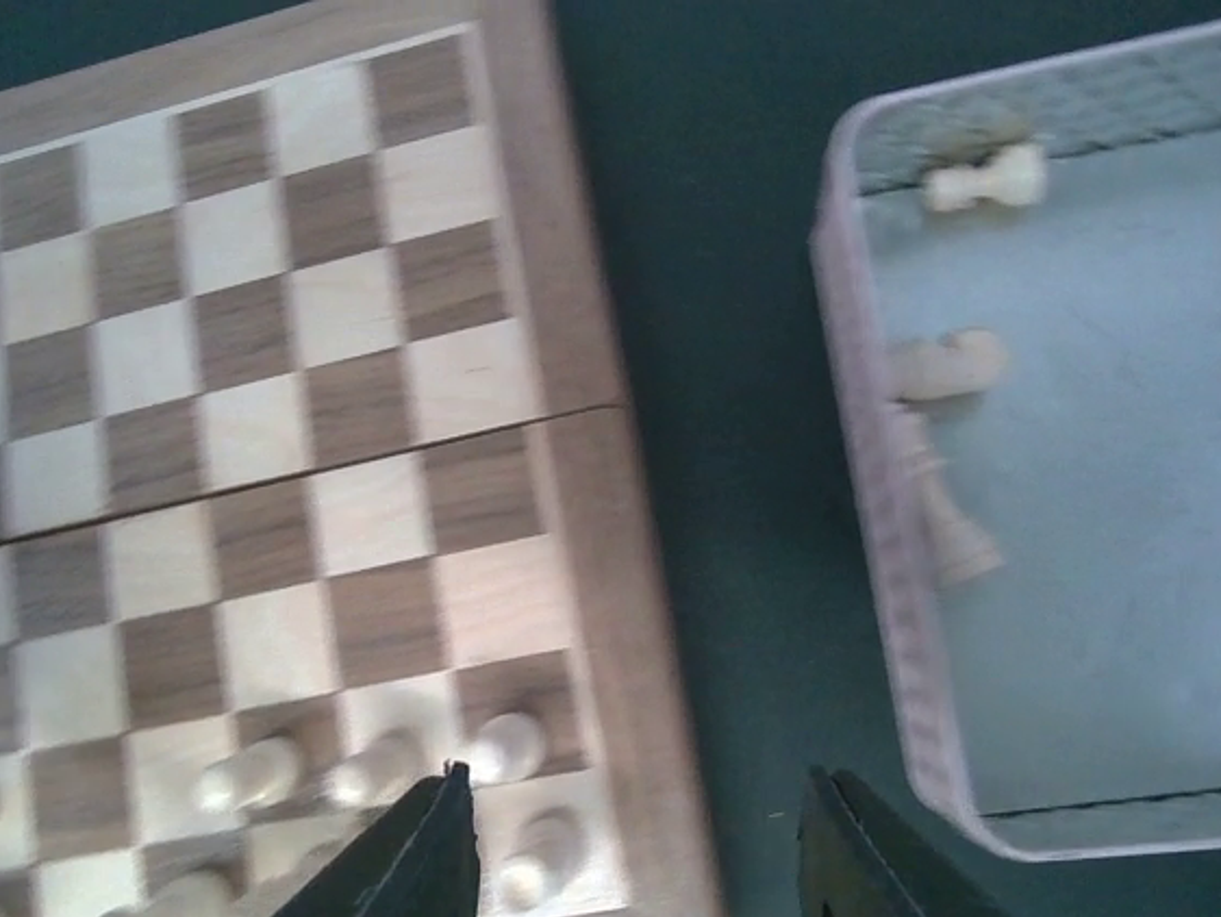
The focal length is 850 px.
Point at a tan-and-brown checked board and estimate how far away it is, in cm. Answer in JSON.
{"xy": [281, 466], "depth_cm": 22.8}
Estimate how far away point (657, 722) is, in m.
0.205
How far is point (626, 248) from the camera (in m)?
0.250
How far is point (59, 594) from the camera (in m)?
0.232
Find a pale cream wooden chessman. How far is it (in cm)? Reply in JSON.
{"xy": [1009, 179], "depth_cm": 21.9}
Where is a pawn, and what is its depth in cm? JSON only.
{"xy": [261, 776], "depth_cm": 20.1}
